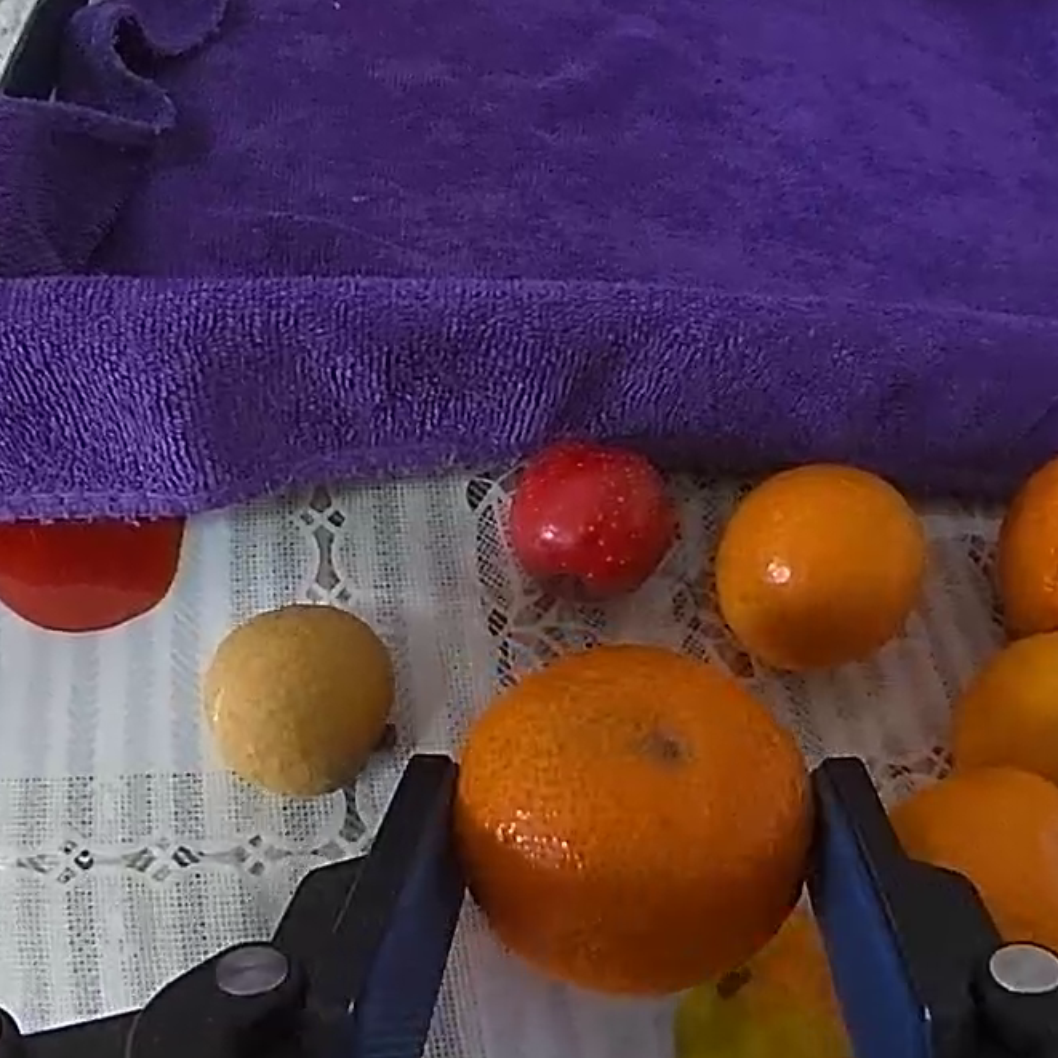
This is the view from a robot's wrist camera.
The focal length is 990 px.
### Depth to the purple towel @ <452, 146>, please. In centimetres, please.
19.4 cm

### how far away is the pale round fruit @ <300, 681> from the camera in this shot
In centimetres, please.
11.7 cm

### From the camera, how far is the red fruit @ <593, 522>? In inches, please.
5.5 in

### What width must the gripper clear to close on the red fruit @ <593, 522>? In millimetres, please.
24 mm

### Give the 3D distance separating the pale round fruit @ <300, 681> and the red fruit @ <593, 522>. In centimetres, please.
4.7 cm

